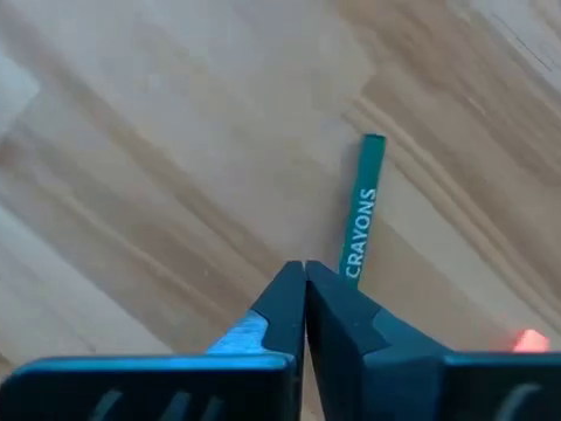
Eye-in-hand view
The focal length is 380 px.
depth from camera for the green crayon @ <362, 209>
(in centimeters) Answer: 13.6 cm.
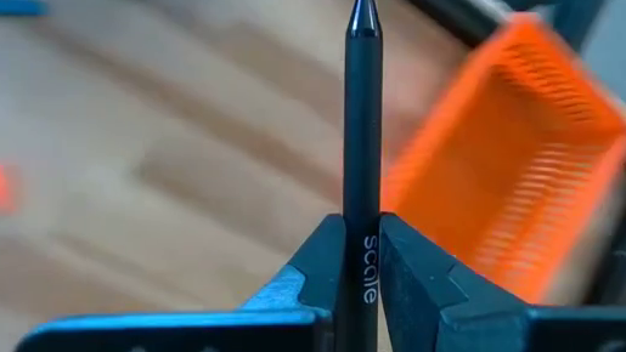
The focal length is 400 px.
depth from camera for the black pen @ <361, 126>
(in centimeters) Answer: 9.6 cm.
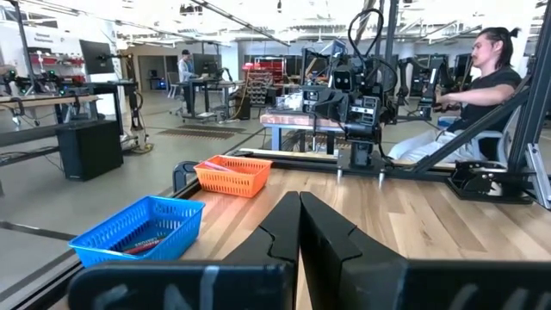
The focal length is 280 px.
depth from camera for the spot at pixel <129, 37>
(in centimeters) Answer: 492.1 cm.
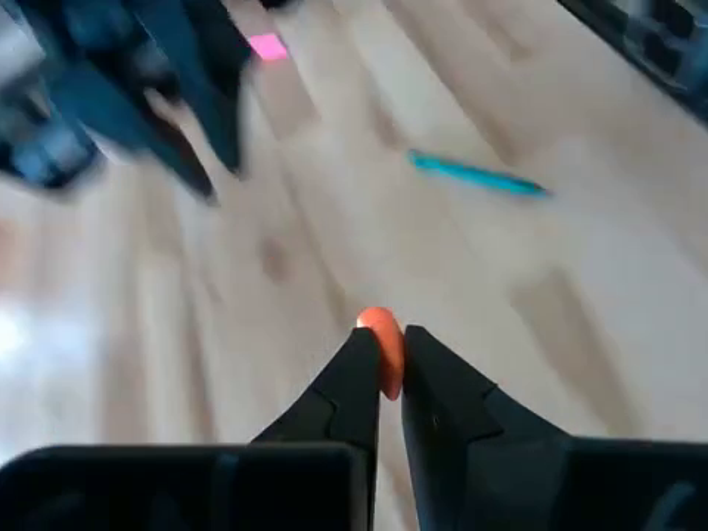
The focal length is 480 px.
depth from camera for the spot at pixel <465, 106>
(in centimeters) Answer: 32.1 cm.
